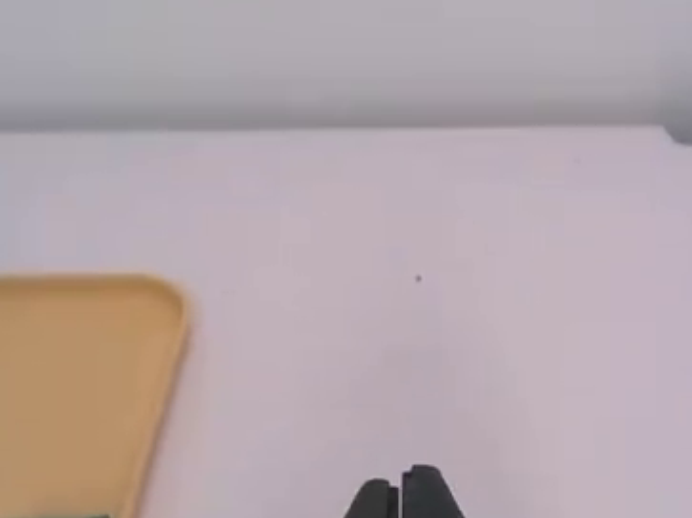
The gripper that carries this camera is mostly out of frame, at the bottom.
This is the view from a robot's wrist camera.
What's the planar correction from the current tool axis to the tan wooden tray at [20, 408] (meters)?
left by 0.170 meters, down by 0.140 meters

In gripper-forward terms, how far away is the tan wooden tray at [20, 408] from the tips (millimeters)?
approx. 195 millimeters

